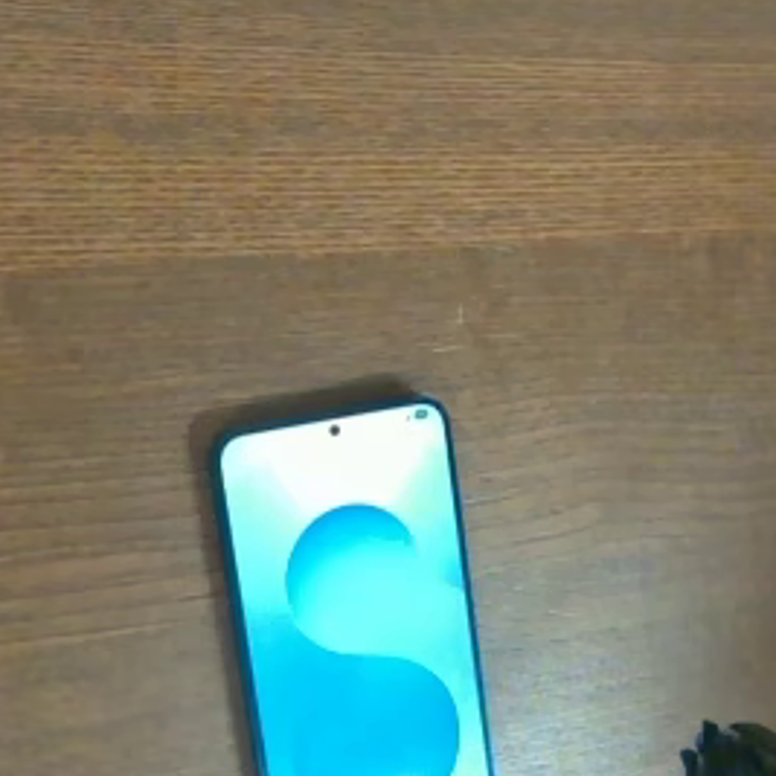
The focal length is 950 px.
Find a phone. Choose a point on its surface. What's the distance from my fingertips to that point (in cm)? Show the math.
Where the fingertips would meet: pixel (262, 765), depth ≈ 9.5 cm
Phone: pixel (338, 483), depth ≈ 28.4 cm
Forward = object depth − fingertip depth = 28.4 − 9.5 = 18.9 cm
Right of the fingertips ≈ 2.1 cm
Down from the fingertips ≈ -1.8 cm
Distance = √(forward² + right² + down²) = √(18.9² + 2.1² + (-1.8)²) = 19.1 cm
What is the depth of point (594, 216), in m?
0.320
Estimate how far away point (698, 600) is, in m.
0.340
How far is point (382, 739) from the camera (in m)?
0.291
